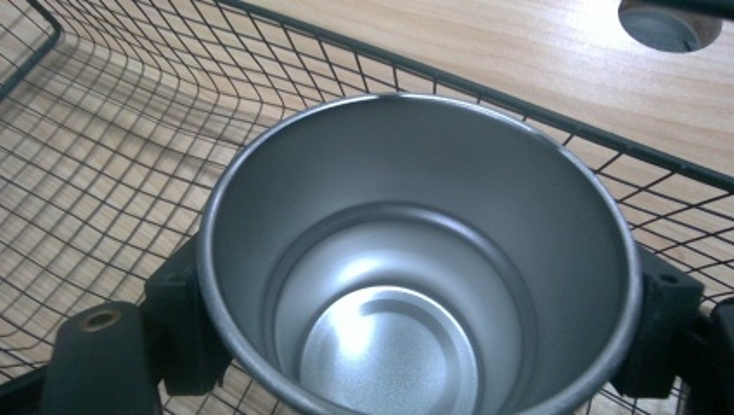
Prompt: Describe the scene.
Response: An empty, round metal cup is seen from above between the dark fingers of a gripper. Behind it is a dark wire mesh basket on a light wood-grain surface. A round hole in the surface is visible near the top right.

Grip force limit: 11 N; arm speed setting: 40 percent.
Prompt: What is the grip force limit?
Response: The grip force limit is 11 N.

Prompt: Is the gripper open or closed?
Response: Open around the cup

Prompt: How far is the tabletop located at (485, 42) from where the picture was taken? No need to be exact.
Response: about 21 cm

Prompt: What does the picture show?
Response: A gripper's dark fingers are on either side of an empty silver-grey metal cup, with a wire basket and a light wood surface behind it.

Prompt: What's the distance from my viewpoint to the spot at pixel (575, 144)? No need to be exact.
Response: about 18 cm

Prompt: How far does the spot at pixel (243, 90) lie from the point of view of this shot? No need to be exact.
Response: about 21 cm

